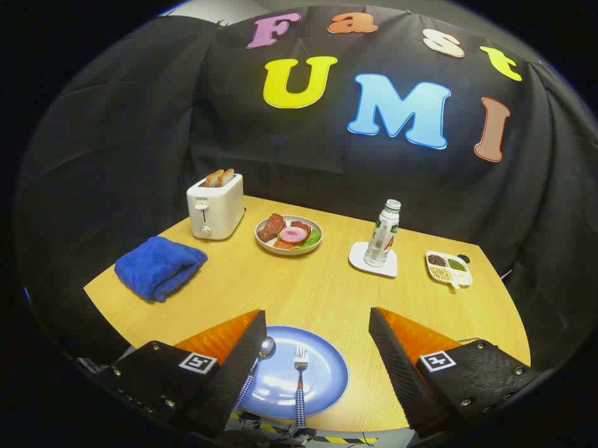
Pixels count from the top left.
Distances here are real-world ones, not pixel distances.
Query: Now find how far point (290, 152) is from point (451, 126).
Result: 25.5 inches.
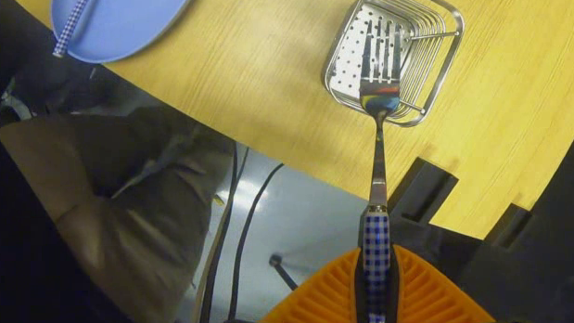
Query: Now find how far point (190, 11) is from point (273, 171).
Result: 31.5 inches.
